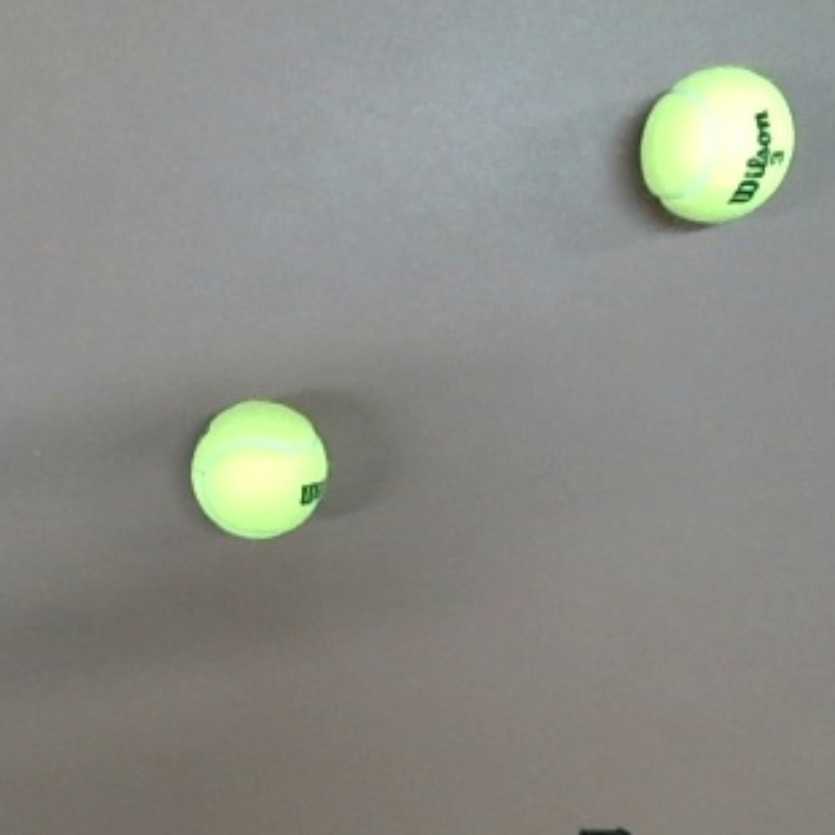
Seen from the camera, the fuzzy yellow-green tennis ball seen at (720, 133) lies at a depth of 0.47 m.
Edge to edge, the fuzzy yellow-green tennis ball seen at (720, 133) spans 0.07 m.
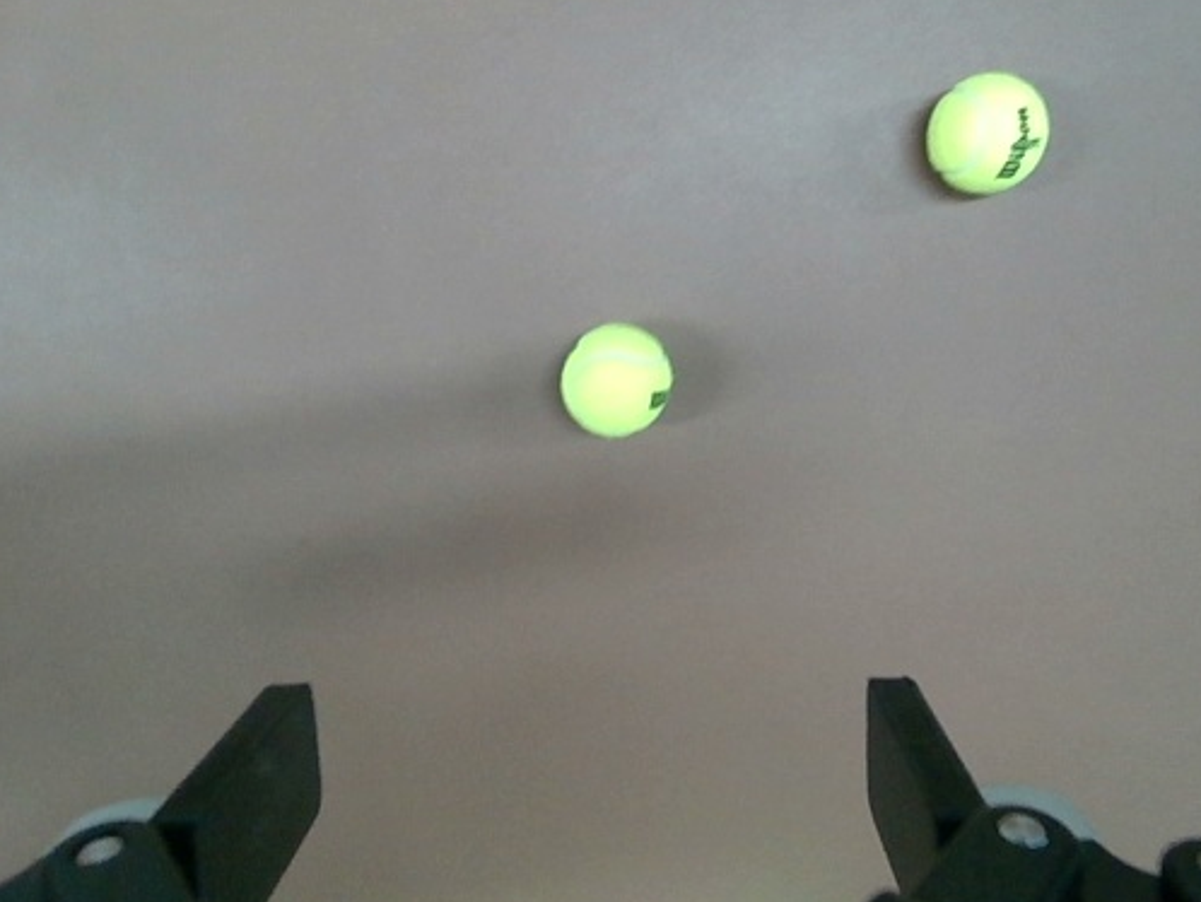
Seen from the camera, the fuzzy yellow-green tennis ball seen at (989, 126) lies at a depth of 0.53 m.
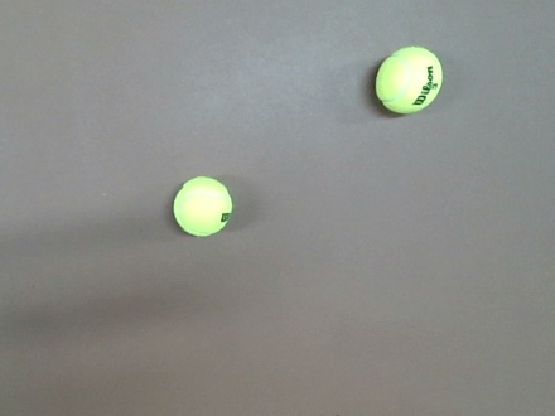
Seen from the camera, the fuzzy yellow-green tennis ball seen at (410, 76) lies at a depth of 0.51 m.
